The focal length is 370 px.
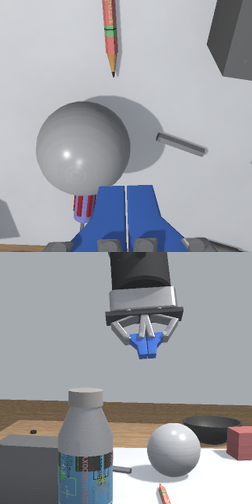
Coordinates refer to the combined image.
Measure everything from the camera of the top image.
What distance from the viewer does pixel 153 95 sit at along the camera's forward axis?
280mm

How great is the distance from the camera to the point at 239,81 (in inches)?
10.65

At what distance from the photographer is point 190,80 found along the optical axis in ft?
0.89

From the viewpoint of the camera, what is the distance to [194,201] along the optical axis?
32.5 centimetres

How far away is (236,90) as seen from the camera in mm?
274

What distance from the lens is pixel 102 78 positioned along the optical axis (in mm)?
276

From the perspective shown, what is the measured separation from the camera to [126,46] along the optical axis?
26.3cm

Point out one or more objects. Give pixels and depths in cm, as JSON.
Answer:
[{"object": "screwdriver", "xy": [84, 208], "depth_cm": 31.3}, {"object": "ball", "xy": [82, 148], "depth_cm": 23.3}]

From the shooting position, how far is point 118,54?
26.6cm
